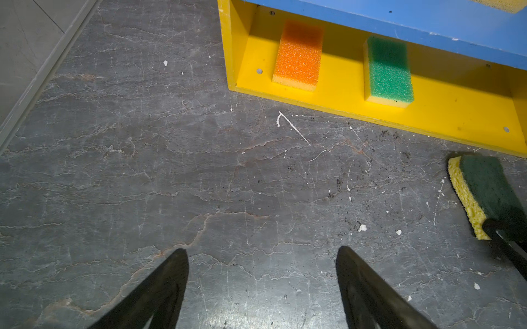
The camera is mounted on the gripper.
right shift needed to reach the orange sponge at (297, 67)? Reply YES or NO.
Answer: YES
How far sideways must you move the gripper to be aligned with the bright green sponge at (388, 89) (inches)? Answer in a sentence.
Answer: Compared with the fingertips, the bright green sponge at (388, 89) sits off to the side by 8 in to the right.
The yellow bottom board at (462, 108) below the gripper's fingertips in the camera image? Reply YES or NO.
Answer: NO.
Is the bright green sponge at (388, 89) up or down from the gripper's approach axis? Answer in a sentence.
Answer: In the gripper's frame, pointing straight at the bright green sponge at (388, 89) requires the gripper to move up.
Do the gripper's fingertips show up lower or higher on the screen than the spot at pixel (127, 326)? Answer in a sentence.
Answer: In the image, the gripper's fingertips appear higher than the spot at pixel (127, 326).
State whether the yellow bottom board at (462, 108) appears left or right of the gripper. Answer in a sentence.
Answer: To reach the yellow bottom board at (462, 108), the hand has to go right.
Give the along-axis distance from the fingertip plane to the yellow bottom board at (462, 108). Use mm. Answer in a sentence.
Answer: For the fingertips to be even with the yellow bottom board at (462, 108), the arm must advance 251 mm.
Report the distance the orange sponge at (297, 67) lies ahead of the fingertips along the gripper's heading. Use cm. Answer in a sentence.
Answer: The axial distance from the jaws to the orange sponge at (297, 67) is 25 cm.
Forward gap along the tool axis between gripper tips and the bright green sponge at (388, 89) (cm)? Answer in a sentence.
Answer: Along the gripper's pointing direction, the bright green sponge at (388, 89) lies ahead of the fingertips by 24 cm.
